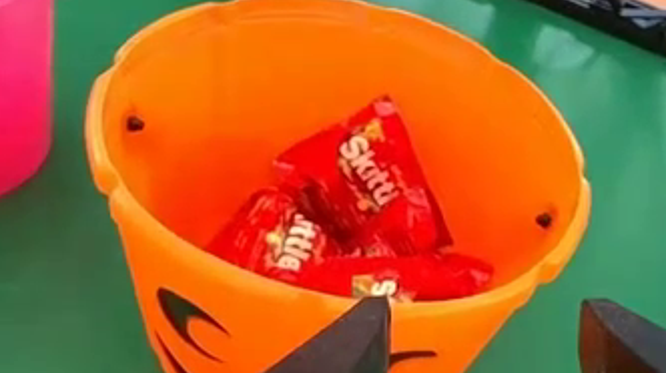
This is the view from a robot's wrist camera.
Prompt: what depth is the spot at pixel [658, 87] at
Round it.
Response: approximately 23 inches

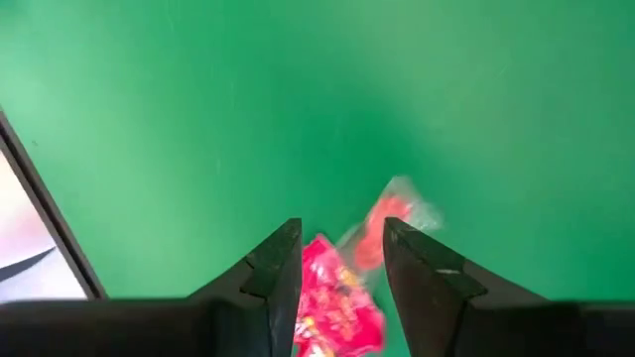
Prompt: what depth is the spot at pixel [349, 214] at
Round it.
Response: approximately 8 inches

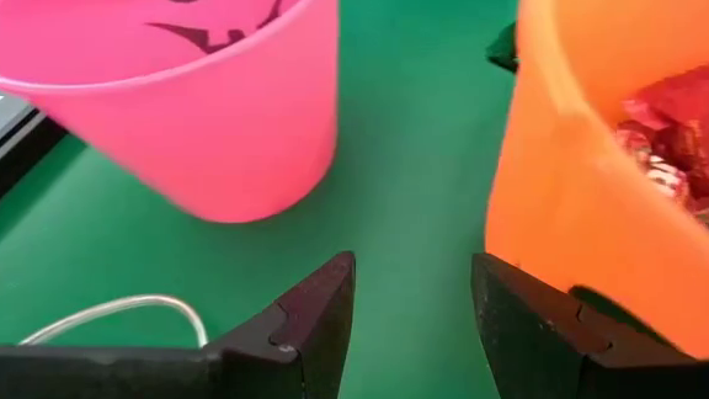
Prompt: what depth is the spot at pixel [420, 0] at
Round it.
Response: approximately 12 inches

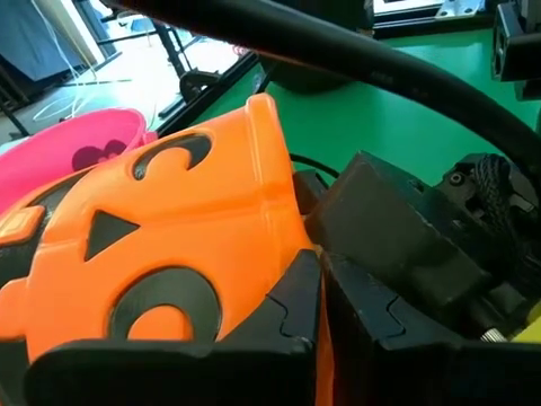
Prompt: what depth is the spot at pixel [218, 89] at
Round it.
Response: approximately 23 inches

